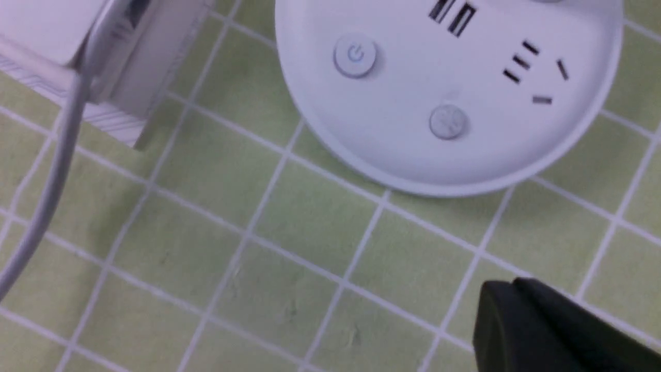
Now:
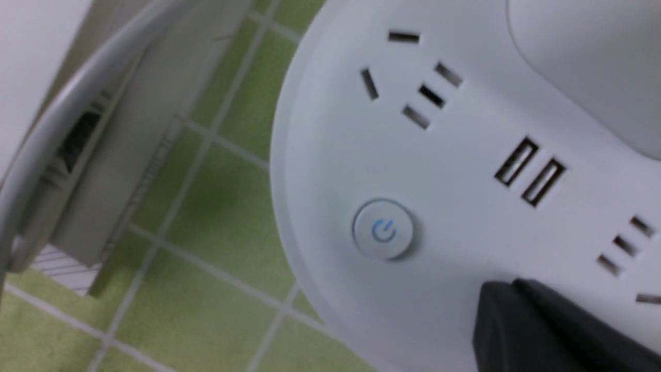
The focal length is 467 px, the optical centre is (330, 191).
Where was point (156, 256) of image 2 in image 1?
[188, 115]
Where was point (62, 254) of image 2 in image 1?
[116, 112]
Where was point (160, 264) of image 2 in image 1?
[191, 122]
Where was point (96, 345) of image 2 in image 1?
[140, 190]
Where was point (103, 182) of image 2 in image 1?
[149, 50]
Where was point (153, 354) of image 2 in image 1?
[186, 195]
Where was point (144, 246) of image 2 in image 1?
[178, 108]
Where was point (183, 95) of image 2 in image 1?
out of view
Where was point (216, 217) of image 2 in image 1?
[233, 83]
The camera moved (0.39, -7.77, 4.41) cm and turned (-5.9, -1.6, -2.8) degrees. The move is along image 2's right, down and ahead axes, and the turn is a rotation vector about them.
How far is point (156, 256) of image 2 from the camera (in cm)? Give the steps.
Match in image 1: (188, 115)
Lens distortion: small
Without the rotation = (188, 115) rotated by (5.9, 1.6, 2.8) degrees = (204, 59)
Disparity in y = 59 − 256 = -197 px
Pixels from centre = 59 − 191 = -132 px
Depth = (focal length × move down − pixels from centre × move ahead) / disparity = (467 × (-7.77) − (-132) × 4.41) / (-197) = (-3628.59 − (-582.12)) / (-197) = -3046.47 / (-197) = 15.5 cm
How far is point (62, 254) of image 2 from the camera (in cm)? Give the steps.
Match in image 1: (116, 112)
Lens distortion: small
Without the rotation = (116, 112) rotated by (5.9, 1.6, 2.8) degrees = (132, 53)
Disparity in y = 53 − 254 = -201 px
Pixels from centre = 53 − 191 = -138 px
Depth = (focal length × move down − pixels from centre × move ahead) / disparity = (467 × (-7.77) − (-138) × 4.41) / (-201) = (-3628.59 − (-608.58)) / (-201) = -3020.01 / (-201) = 15.0 cm
